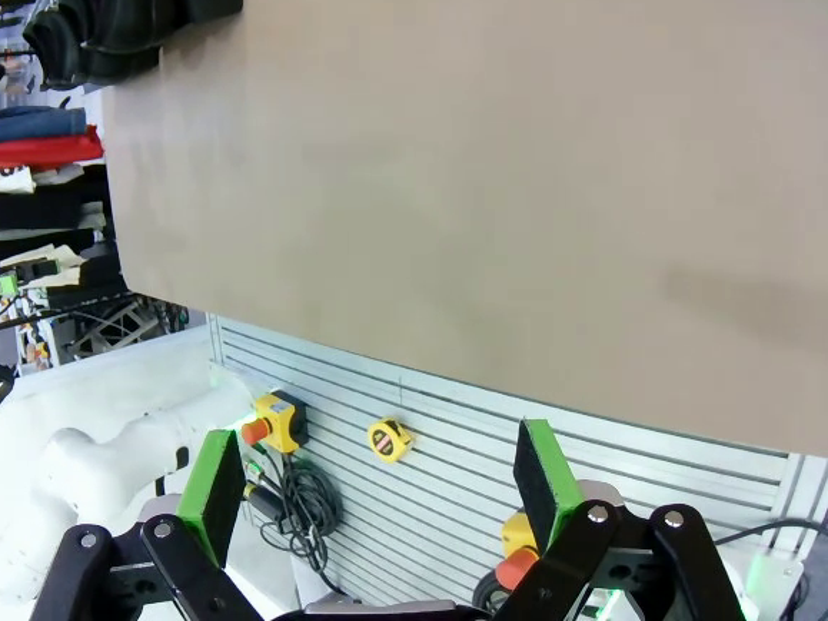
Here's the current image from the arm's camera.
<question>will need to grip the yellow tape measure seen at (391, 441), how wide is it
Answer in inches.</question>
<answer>roughly 2.3 in</answer>
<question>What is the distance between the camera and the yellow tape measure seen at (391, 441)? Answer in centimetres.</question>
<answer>It's roughly 68.5 cm from the lens.</answer>
